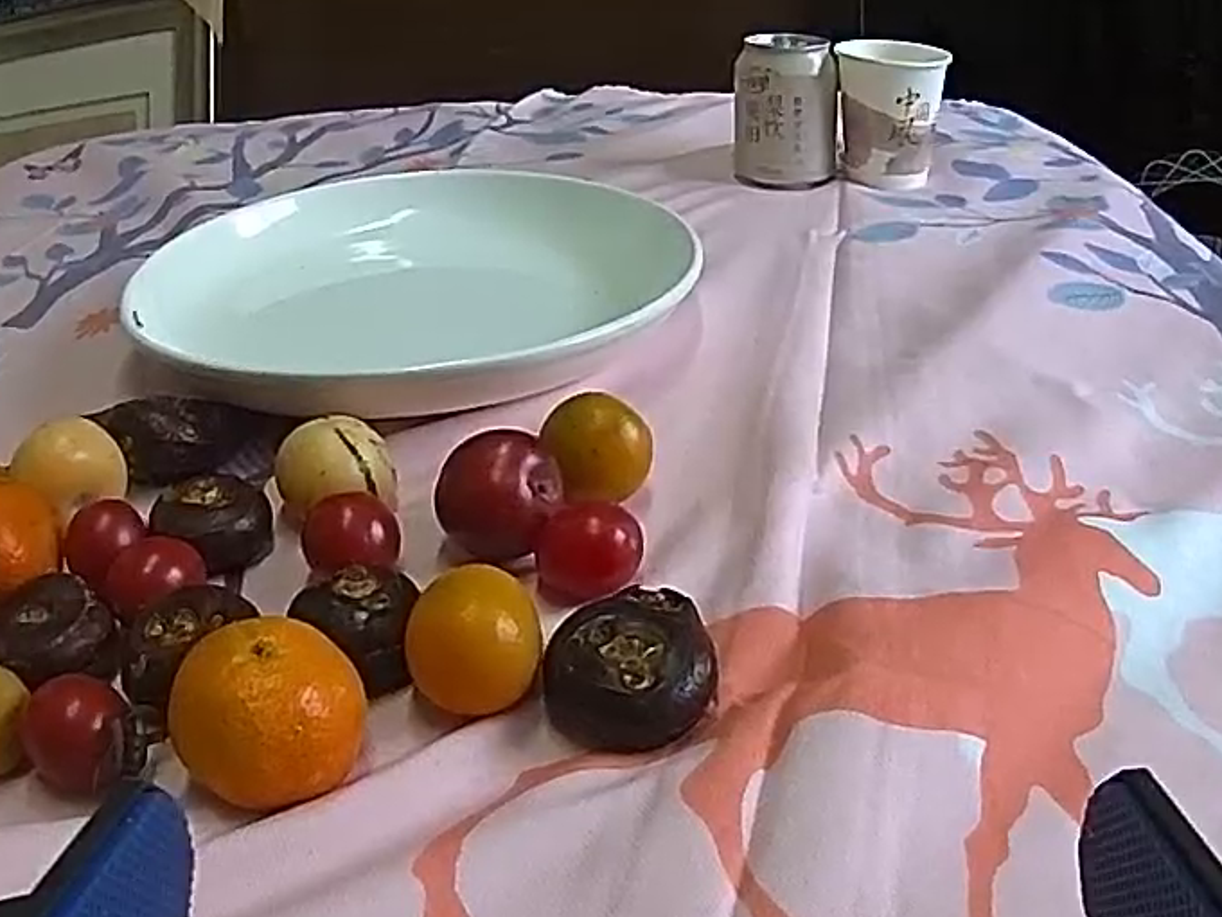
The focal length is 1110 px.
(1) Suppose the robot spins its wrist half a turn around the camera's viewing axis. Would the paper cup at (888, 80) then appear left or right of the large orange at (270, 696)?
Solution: Left
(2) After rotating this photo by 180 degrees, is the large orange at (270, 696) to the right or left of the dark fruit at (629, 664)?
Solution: Right
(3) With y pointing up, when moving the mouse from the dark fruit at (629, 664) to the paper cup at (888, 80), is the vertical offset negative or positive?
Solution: Positive
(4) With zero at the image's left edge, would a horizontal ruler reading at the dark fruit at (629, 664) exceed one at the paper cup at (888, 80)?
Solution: No
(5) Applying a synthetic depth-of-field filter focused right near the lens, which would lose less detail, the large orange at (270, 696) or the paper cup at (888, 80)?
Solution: The large orange
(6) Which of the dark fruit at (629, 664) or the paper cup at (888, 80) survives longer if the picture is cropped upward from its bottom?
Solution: The paper cup
